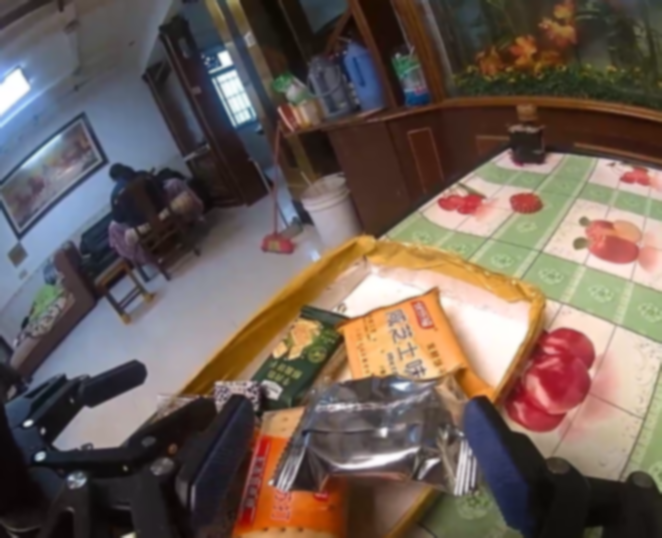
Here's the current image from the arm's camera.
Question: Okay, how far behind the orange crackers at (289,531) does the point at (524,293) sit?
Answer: Around 3.3 inches

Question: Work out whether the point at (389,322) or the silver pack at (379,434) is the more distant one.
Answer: The point at (389,322)

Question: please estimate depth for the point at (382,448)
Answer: Around 4.6 inches

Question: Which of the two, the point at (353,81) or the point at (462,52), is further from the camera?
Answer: The point at (353,81)

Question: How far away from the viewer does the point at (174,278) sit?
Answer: Around 112.9 inches

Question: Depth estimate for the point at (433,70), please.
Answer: Around 44.7 inches

